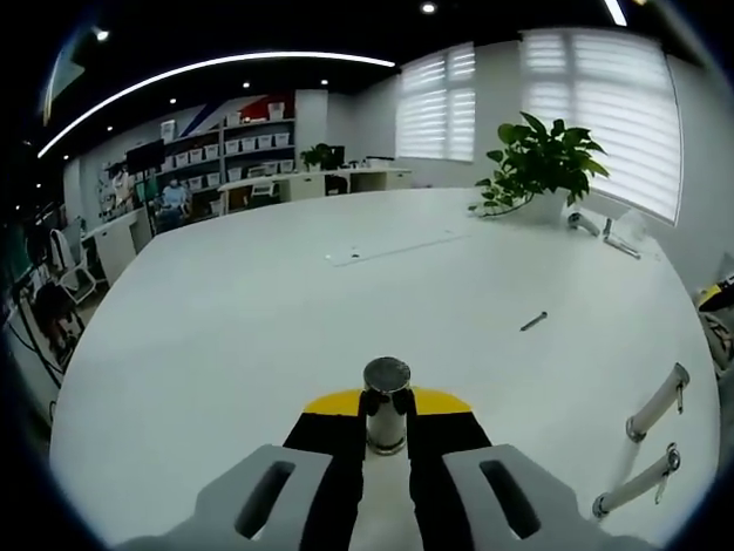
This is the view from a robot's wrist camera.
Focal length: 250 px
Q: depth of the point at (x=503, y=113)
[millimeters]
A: approx. 2006 millimeters
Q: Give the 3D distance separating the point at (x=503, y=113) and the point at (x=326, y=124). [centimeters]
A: approx. 365.5 centimeters
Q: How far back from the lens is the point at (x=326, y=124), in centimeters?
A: approx. 446.7 centimeters
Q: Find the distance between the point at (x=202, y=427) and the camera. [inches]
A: approx. 4.7 inches
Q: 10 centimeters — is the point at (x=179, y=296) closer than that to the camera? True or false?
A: false
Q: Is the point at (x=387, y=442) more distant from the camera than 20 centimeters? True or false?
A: false
